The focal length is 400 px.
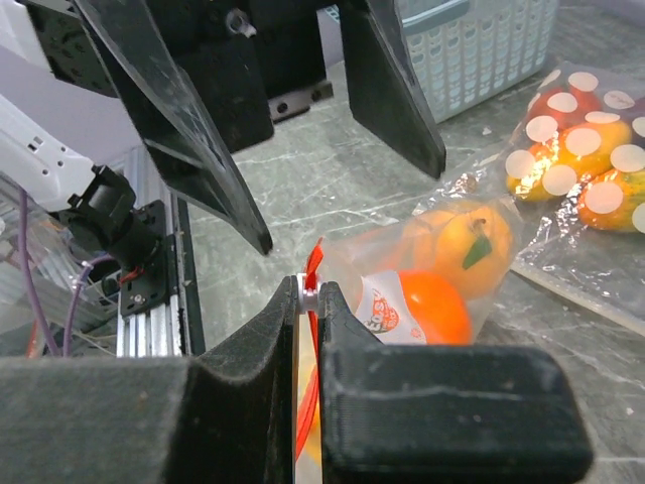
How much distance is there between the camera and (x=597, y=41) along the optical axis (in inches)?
21.89

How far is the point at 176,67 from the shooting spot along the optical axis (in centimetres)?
13.9

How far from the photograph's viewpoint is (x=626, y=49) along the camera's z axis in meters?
0.53

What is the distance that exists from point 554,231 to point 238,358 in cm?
40.5

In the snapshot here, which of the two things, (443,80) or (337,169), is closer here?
(443,80)

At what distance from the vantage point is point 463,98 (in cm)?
52.3

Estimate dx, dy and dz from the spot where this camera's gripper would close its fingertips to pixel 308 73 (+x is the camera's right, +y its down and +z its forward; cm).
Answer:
(-0.7, -9.8, 4.5)

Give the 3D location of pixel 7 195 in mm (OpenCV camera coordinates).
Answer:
(-604, -82, 733)

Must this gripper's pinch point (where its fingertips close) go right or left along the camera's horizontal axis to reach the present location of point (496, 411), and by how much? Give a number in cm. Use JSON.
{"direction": "right", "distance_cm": 1.6}

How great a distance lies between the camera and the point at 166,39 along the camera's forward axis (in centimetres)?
16.0

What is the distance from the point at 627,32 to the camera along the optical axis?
0.55 m

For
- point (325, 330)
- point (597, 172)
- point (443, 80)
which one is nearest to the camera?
point (325, 330)

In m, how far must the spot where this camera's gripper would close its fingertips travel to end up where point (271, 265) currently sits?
0.36

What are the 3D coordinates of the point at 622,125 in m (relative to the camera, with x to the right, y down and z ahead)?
(0.282, -0.109, 0.378)

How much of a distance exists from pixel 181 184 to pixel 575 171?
1.207 ft

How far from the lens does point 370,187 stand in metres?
0.53

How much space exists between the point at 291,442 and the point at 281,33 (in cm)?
17.0

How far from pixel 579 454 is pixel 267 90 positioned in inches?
7.58

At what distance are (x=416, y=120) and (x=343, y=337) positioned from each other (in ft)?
0.35

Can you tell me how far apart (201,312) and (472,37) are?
460 millimetres

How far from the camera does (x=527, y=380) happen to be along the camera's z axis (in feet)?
0.11

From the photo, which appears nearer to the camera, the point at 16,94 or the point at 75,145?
the point at 16,94

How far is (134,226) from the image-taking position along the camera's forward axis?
1.722 ft

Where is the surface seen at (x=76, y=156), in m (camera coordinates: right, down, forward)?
(-0.288, -0.093, 0.444)

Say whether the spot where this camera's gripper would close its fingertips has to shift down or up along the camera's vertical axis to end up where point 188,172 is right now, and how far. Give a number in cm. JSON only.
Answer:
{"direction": "up", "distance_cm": 4.6}

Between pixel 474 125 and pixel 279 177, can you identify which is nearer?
pixel 474 125

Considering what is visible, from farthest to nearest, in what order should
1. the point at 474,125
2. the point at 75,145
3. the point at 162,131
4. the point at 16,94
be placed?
the point at 75,145 > the point at 16,94 > the point at 474,125 > the point at 162,131
